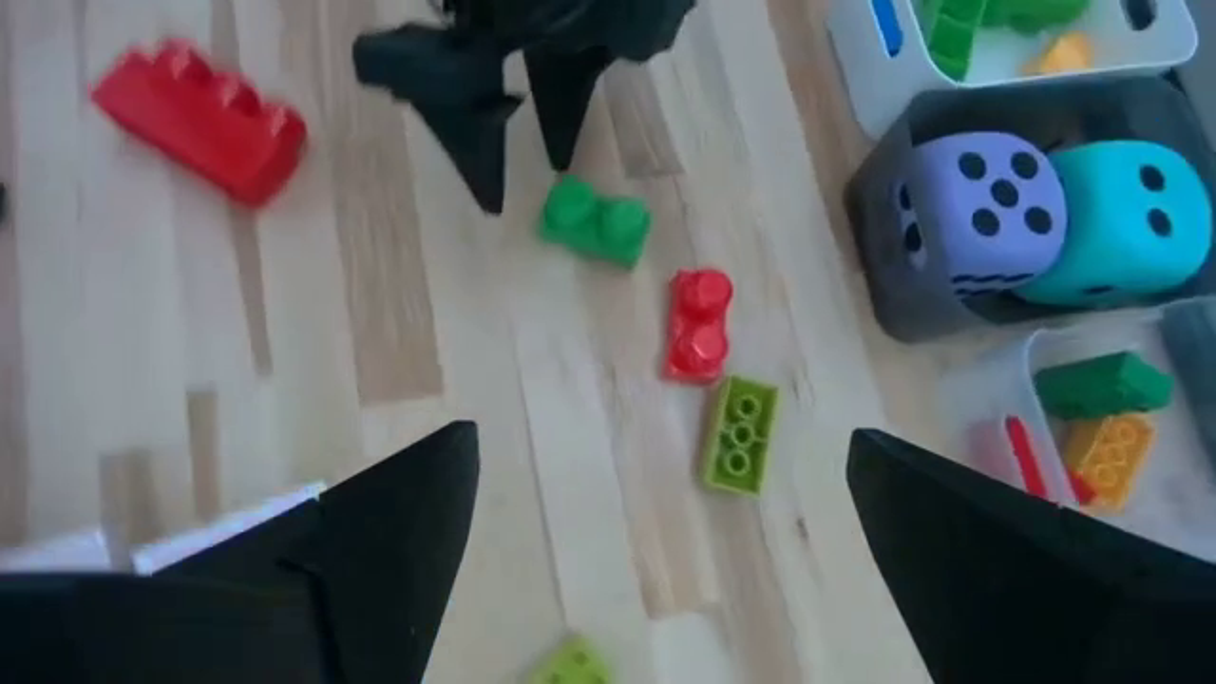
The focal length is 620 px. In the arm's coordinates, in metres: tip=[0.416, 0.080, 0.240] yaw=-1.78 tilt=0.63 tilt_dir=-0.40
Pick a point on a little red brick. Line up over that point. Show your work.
Little red brick: at (698, 325)
Spot straight below the gripper: (566, 489)
Gap right in the image ≈ 0.069 m
Gap up in the image ≈ 0.089 m
Image right, in the arm's axes = (cos(yaw), sin(yaw)) = (cos(-1.78), sin(-1.78)) = (-0.208, -0.978)
Image up, in the arm's axes = (-sin(yaw), cos(yaw)) = (0.978, -0.208)
Move = gap right × image right + gap up × image up = 0.069 × (-0.208, -0.978) + 0.089 × (0.978, -0.208) = (0.073, -0.086) m
Goal = tip + move = (0.416, 0.080) + (0.073, -0.086) = (0.489, -0.006) m
Length of the move = √(0.073² + (-0.086)²) = 0.113 m
Lined up already (within 0.02 m)? 0.113 ≥ 0.02, so no
